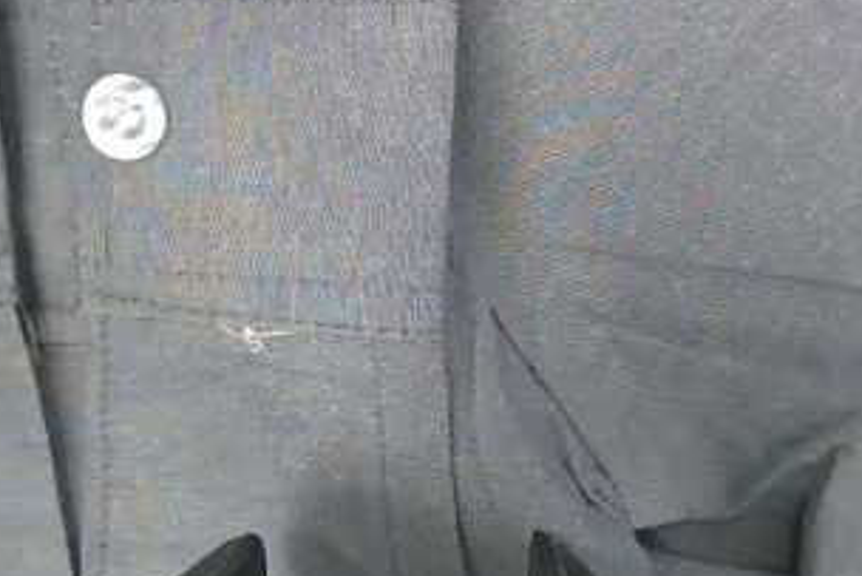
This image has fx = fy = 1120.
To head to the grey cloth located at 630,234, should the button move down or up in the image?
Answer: Down
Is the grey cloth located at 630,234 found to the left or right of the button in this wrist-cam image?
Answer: Right
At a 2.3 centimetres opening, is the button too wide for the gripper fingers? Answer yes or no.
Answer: No
